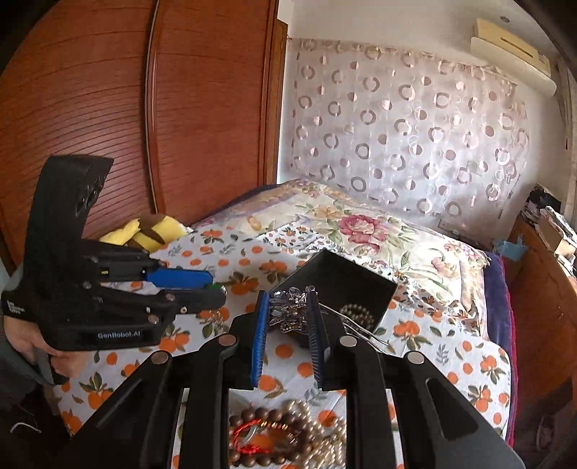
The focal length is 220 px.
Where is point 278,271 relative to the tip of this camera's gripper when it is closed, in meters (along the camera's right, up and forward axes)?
(-0.017, -0.011, 0.244)

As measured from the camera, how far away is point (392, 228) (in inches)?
42.63

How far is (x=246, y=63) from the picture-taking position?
863 mm

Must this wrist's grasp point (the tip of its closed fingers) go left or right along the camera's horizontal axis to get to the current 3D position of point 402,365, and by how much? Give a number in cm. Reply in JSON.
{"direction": "right", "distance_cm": 4.1}

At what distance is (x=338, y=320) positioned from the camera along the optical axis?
0.09m

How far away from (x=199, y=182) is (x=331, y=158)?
1430 mm

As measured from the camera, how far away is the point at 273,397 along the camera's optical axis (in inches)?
7.75

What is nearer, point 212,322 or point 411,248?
point 212,322

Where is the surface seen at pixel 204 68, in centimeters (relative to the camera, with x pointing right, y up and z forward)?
(-36.4, 76.6, 69.5)

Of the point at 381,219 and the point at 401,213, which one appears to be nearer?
the point at 381,219

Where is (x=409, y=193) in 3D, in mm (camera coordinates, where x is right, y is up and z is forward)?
(1084, 447, 1729)

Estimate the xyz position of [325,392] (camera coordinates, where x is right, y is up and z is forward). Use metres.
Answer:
(0.042, -0.165, 0.203)

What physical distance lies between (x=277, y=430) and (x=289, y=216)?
96.4cm

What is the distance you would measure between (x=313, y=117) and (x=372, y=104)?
0.59m

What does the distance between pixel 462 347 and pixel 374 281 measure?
19.1 centimetres

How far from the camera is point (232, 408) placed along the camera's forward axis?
18.0cm

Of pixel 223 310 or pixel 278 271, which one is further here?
pixel 278 271

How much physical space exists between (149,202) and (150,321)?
894 millimetres

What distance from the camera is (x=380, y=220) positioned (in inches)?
45.56

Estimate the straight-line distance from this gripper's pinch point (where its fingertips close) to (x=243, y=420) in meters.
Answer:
0.14

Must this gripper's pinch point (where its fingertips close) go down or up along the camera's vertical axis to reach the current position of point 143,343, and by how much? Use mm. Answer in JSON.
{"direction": "down", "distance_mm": 17}

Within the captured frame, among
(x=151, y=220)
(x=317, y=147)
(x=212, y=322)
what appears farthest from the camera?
(x=317, y=147)

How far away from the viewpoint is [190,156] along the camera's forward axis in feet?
2.83

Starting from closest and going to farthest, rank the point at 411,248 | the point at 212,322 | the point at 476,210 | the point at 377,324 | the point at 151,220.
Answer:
the point at 377,324
the point at 212,322
the point at 151,220
the point at 411,248
the point at 476,210

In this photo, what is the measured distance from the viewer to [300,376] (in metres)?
0.22

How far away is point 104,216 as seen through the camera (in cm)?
63.4

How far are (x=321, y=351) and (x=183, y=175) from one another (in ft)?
3.25
